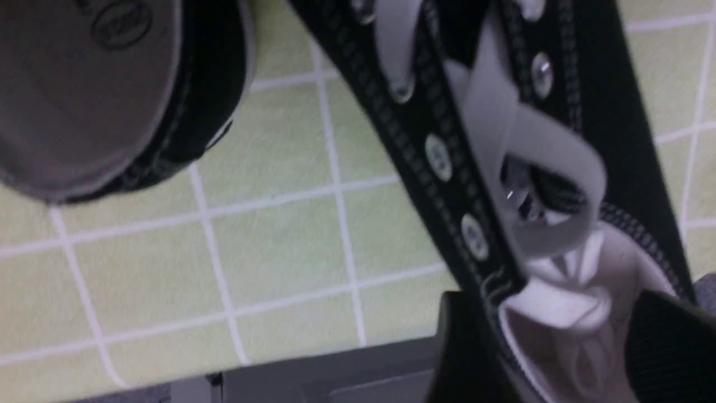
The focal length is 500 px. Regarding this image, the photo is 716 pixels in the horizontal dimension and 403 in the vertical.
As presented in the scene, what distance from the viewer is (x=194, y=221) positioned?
17.9 centimetres

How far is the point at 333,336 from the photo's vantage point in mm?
201

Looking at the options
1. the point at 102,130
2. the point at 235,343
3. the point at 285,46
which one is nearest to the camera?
the point at 102,130

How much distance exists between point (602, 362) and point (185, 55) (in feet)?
0.376

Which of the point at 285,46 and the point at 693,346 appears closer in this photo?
the point at 693,346

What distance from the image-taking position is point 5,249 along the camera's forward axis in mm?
172

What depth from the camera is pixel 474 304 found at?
10.7cm

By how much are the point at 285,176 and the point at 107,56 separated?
6.5 centimetres

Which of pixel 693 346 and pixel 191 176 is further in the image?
pixel 191 176

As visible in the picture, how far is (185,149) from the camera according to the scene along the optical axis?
10.9cm

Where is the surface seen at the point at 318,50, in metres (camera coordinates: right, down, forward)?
(-0.014, -0.052, 0.166)

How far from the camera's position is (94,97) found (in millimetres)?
141

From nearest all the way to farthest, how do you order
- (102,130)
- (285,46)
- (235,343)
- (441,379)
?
(441,379), (102,130), (285,46), (235,343)

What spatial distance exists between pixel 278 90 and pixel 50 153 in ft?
0.261

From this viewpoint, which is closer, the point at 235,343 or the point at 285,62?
the point at 285,62

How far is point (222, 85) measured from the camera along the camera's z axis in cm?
12.3

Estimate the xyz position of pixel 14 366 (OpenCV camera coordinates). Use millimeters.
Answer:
(-127, 58, 186)

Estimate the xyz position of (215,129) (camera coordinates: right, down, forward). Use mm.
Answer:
(-37, -20, 128)

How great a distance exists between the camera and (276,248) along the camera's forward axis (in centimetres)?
18.6

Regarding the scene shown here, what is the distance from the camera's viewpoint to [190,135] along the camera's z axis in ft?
0.351

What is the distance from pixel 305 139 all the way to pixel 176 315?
8.2cm

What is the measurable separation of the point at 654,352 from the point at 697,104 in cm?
13.1
